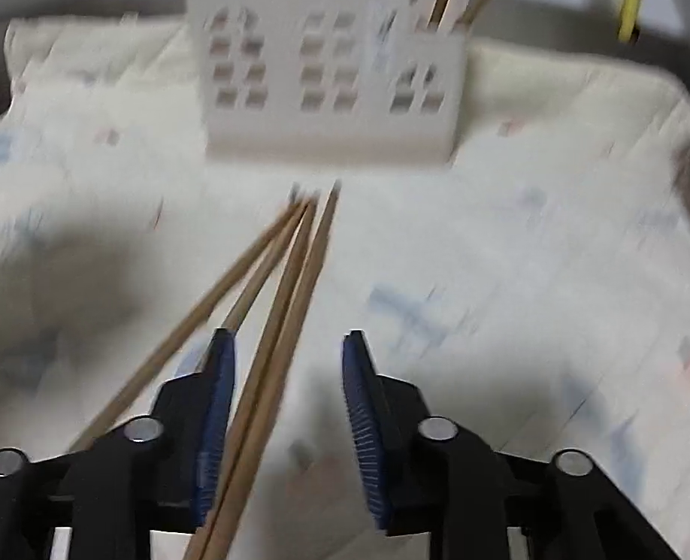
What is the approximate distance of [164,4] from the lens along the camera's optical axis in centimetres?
35.8

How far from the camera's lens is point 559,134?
0.38 meters

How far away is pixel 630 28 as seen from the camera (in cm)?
34.7

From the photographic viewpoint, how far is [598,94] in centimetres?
38.1

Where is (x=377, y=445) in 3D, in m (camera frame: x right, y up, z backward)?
(0.007, -0.031, -0.084)

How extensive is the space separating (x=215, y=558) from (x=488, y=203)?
0.27m

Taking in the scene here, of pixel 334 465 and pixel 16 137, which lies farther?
pixel 16 137

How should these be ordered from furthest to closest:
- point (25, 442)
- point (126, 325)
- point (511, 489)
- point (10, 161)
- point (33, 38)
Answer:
point (33, 38)
point (10, 161)
point (126, 325)
point (25, 442)
point (511, 489)

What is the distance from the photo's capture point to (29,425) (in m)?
0.18

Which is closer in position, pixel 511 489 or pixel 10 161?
pixel 511 489

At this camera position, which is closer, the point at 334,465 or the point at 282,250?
the point at 334,465

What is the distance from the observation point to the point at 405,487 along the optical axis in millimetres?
76

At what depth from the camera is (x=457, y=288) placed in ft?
0.84

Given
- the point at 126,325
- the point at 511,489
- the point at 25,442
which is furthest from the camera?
the point at 126,325

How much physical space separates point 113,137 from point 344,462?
33.5 centimetres

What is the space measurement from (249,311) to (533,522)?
0.19 m

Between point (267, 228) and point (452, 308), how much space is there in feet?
0.40

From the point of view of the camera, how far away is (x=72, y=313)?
9.00 inches

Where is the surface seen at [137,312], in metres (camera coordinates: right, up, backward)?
(-0.112, -0.020, -0.235)

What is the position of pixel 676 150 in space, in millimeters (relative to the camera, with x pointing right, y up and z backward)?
(353, 119, -379)

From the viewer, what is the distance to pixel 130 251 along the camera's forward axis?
0.27 meters

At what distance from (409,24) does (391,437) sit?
10.21 inches

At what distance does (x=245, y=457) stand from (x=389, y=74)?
24.5 centimetres
